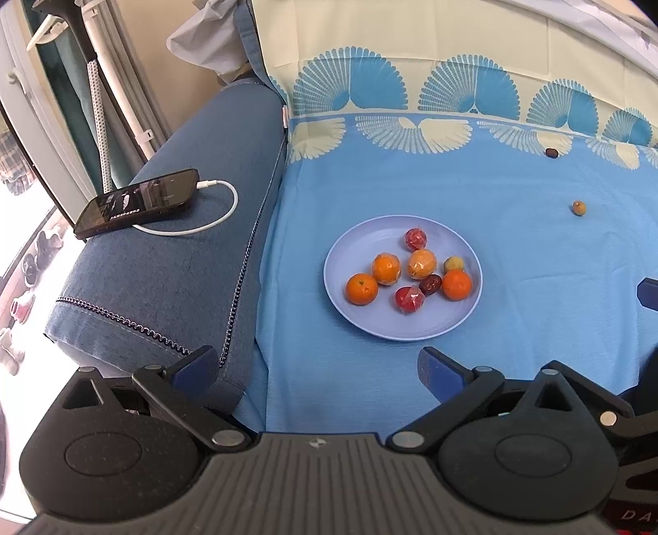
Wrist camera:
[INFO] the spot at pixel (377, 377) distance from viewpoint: 12.2 inches
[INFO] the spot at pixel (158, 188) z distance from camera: 12.2 inches
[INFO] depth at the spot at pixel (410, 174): 21.0 inches
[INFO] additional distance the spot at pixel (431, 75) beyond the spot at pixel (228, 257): 8.4 inches
